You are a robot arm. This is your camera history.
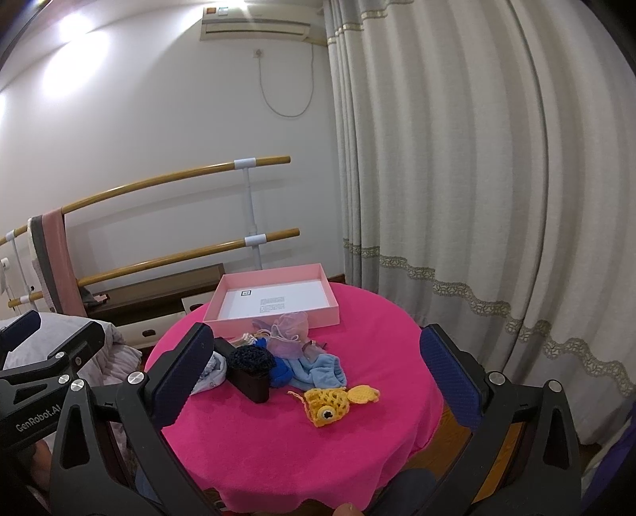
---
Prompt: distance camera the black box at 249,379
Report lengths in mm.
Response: 311 millimeters from the camera.

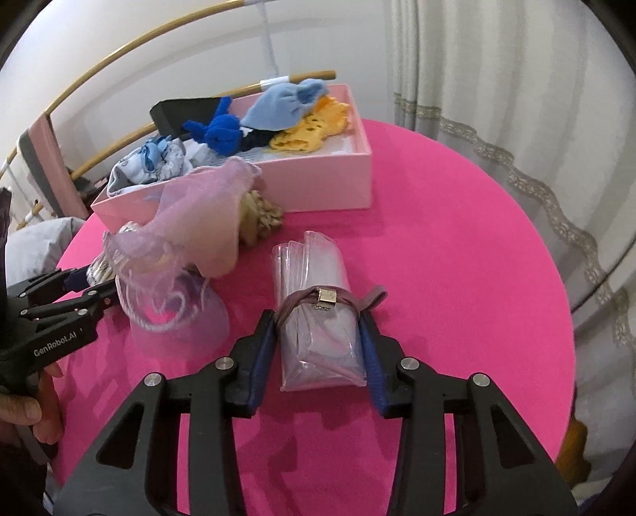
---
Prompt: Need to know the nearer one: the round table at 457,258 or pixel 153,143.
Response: The closer one is the round table at 457,258.

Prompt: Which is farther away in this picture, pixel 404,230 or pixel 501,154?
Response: Pixel 501,154.

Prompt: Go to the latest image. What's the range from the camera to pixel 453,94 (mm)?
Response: Pixel 453,94 sits about 764 millimeters away.

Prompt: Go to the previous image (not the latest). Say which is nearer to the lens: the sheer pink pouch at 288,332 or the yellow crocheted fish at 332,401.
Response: The yellow crocheted fish, I think.

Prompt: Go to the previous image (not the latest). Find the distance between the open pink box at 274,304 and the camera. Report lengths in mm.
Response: It's roughly 597 millimeters from the lens.

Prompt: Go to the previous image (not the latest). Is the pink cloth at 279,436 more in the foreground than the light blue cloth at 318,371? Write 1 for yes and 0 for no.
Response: 1

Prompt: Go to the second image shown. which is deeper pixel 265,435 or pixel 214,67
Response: Pixel 214,67 is deeper.

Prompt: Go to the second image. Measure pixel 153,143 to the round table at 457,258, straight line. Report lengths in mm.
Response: Approximately 275 millimeters.

